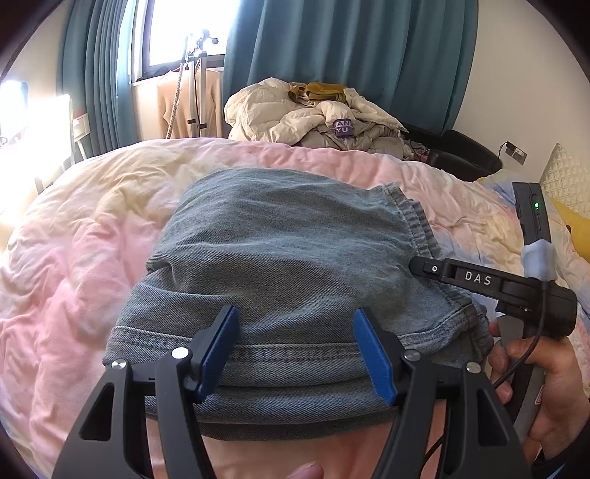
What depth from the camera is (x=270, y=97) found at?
0.872 metres

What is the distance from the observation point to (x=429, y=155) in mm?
874

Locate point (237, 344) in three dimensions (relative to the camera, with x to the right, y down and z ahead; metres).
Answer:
(-0.030, 0.049, 0.109)

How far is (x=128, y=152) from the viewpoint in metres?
0.338

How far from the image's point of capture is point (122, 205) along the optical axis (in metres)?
0.254

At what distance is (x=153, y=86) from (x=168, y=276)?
4.982 feet

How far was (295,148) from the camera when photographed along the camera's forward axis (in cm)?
46.0

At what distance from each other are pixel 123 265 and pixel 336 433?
0.266 meters

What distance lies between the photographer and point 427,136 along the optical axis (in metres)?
1.335

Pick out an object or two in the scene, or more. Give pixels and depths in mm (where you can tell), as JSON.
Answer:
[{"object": "pink duvet", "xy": [74, 265]}, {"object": "stand", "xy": [191, 84], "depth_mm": 826}, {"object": "bright window", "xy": [184, 30]}]

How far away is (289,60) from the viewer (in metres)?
0.968

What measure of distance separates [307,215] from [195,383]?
0.166 meters

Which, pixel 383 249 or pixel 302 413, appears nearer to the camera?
pixel 302 413

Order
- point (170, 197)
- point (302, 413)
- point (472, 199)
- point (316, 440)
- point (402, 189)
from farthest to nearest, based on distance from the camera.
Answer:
point (472, 199) → point (402, 189) → point (170, 197) → point (316, 440) → point (302, 413)

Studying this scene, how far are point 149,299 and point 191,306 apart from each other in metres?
0.027

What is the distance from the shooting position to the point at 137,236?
9.18 inches

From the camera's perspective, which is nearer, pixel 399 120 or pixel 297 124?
pixel 297 124

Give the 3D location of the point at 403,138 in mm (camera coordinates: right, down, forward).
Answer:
(727, -755, 1248)
